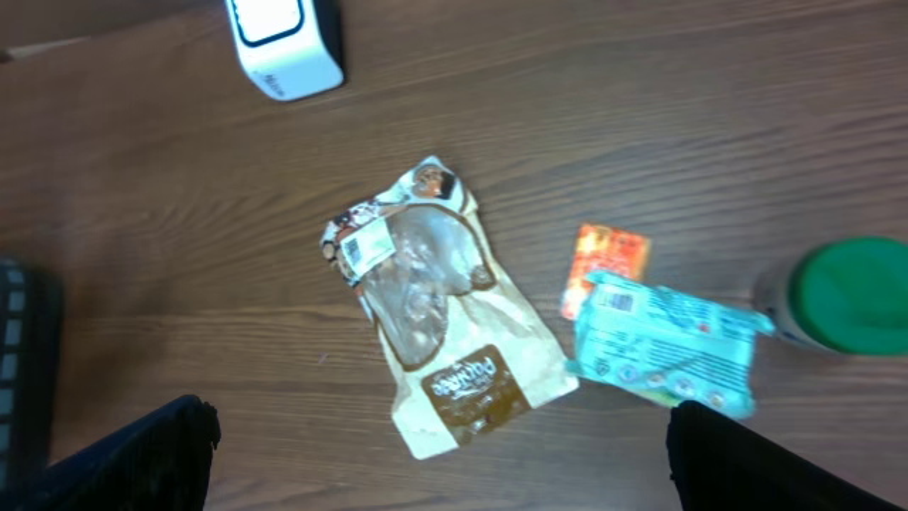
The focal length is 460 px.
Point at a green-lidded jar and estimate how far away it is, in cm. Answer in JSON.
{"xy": [830, 295], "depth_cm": 25.5}
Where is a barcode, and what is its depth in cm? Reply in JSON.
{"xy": [355, 254], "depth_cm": 40.9}
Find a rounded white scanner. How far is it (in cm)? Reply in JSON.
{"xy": [285, 29], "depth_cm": 42.6}
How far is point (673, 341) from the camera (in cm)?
30.8
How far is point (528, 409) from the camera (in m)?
0.368
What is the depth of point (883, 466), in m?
0.301
